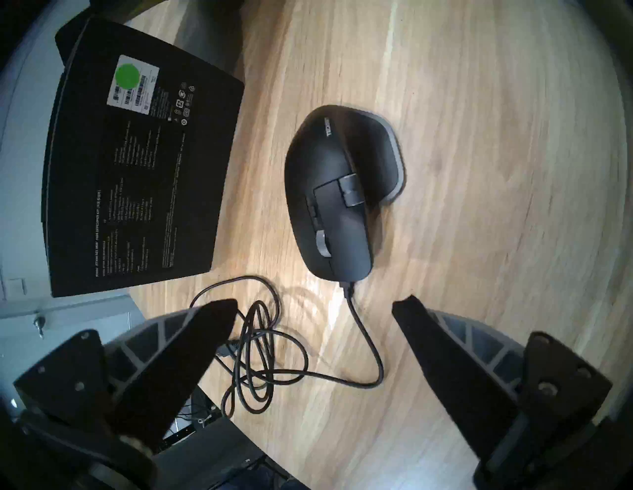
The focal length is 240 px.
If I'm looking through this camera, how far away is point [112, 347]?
Point [112, 347] sits about 0.061 m away.
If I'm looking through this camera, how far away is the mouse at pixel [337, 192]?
The mouse at pixel [337, 192] sits about 0.134 m away.
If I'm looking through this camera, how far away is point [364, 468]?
Point [364, 468] sits about 0.179 m away.
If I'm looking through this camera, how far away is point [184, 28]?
Point [184, 28] sits about 0.302 m away.
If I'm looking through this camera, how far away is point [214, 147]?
Point [214, 147] sits about 0.226 m away.
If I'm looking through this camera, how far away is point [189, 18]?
Point [189, 18] sits about 0.296 m away.
